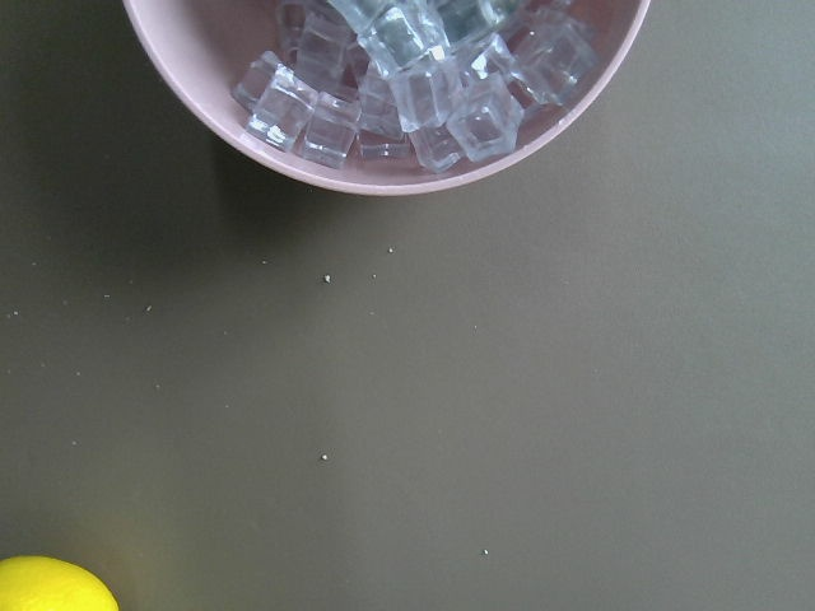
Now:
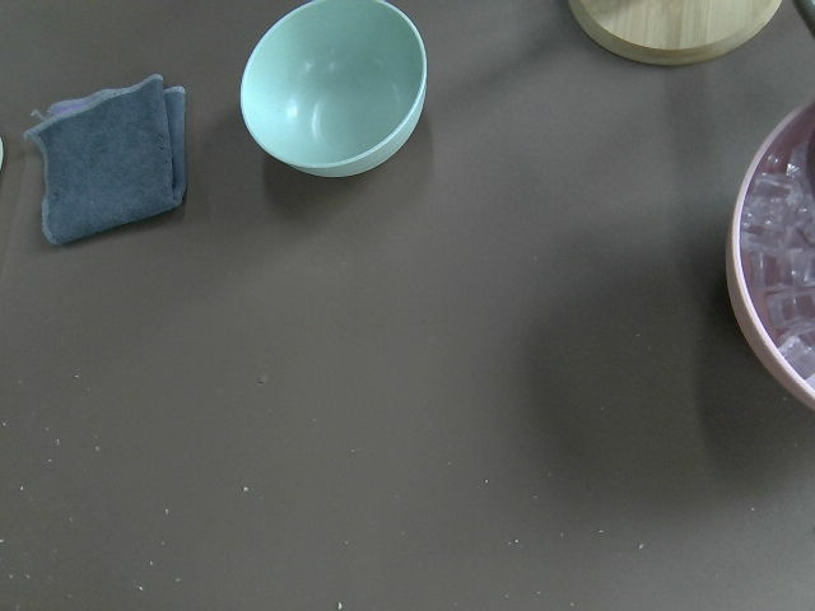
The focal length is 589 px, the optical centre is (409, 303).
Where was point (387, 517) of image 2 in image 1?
out of view
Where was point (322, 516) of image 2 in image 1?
out of view
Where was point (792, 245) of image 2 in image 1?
out of view
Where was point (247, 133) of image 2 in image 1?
out of view
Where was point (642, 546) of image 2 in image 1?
[155, 308]
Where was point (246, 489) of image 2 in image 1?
out of view
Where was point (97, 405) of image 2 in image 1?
out of view
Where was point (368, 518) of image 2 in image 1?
out of view
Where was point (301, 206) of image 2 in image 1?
out of view
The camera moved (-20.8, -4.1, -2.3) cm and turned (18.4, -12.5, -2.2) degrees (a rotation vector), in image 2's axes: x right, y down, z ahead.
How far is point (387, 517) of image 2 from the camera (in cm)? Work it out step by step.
In image 1: out of view, so can't triangulate
Depth ~ 38.7 cm
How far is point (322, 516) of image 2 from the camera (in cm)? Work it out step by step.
In image 1: out of view, so can't triangulate
Depth ~ 39.6 cm
